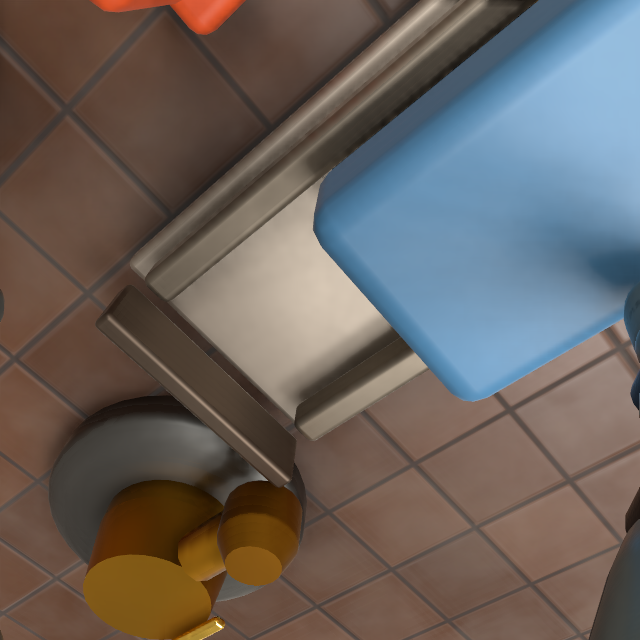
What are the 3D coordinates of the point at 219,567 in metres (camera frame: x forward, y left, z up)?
(0.231, 0.038, -0.094)

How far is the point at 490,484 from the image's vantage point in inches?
10.98

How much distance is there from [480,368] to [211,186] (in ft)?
0.362

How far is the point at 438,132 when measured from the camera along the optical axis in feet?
0.427

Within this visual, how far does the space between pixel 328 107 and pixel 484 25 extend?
5.1 centimetres

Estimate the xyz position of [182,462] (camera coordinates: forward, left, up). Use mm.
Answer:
(257, 58, -60)

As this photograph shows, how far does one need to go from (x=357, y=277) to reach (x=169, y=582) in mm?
162

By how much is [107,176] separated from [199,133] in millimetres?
38

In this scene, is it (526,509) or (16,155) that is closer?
(16,155)

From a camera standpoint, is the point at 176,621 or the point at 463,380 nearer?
the point at 463,380

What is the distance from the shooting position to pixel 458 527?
0.293 m

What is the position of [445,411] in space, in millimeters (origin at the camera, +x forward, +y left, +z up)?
(261, -54, -39)

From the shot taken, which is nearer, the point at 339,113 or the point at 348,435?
the point at 339,113

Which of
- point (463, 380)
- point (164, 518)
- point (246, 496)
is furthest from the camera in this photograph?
point (164, 518)

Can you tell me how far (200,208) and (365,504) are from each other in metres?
0.162

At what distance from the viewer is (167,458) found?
0.842 ft

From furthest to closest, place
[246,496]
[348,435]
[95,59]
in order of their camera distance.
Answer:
[348,435], [246,496], [95,59]

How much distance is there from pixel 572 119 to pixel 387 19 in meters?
0.089

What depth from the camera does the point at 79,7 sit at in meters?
0.193

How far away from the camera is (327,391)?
0.748 ft

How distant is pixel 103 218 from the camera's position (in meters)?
0.228

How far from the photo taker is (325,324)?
22.6 centimetres

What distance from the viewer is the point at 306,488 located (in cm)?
28.7
